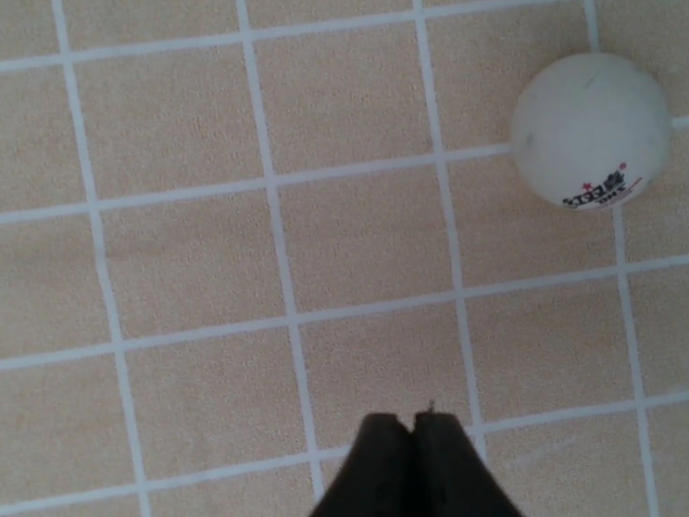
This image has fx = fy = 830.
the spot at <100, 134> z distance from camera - 0.23 metres.
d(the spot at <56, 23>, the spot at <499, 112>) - 0.12 metres.
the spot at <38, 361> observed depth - 0.23 metres.
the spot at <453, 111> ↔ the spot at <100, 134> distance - 0.10 metres.
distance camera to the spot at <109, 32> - 0.23 metres.
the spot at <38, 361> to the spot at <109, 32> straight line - 0.09 metres.
